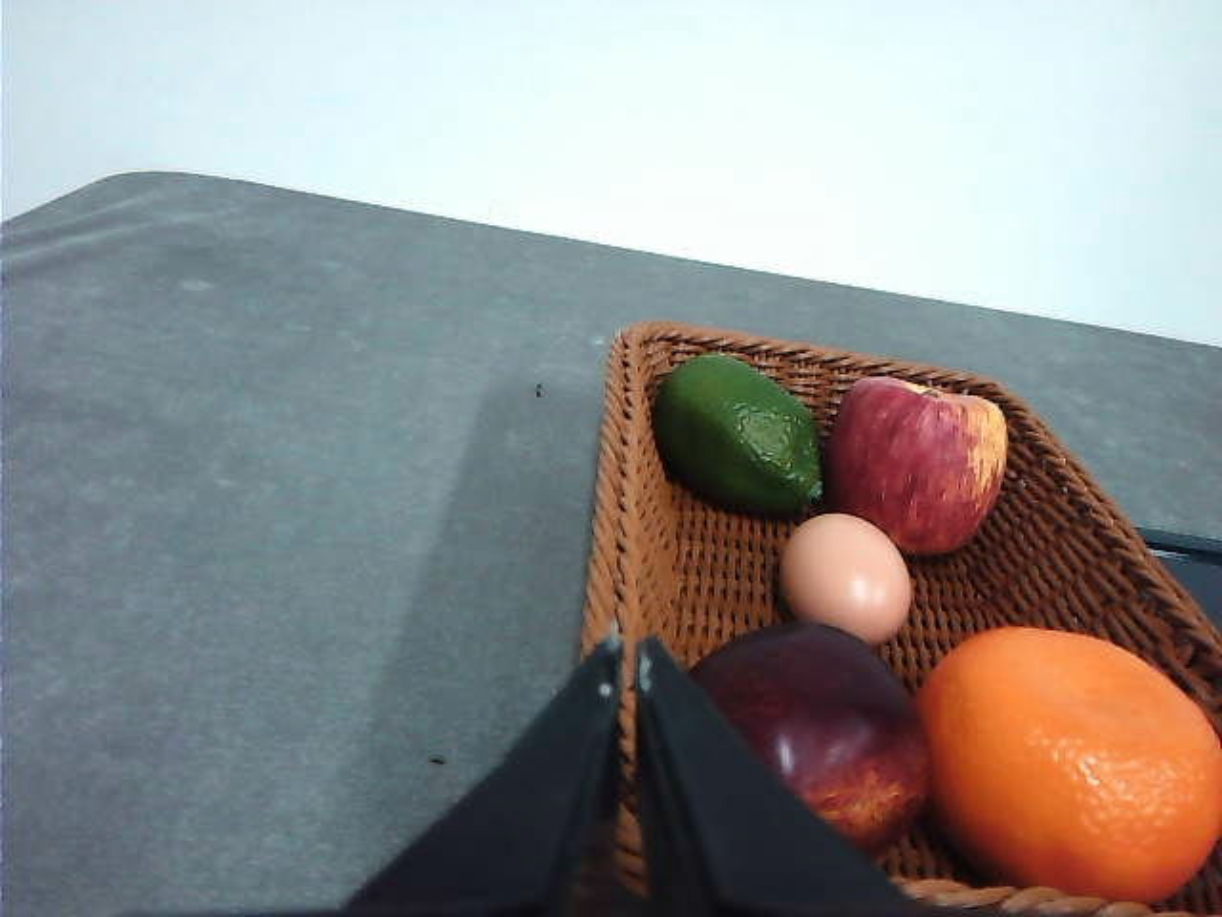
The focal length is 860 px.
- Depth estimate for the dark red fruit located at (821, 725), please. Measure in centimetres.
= 20
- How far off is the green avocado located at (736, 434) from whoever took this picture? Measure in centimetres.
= 36
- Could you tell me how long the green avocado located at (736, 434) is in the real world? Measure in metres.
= 0.08
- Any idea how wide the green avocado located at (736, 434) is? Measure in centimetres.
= 6
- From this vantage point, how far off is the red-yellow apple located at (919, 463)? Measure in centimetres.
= 34
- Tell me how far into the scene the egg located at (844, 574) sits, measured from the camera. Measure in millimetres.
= 294
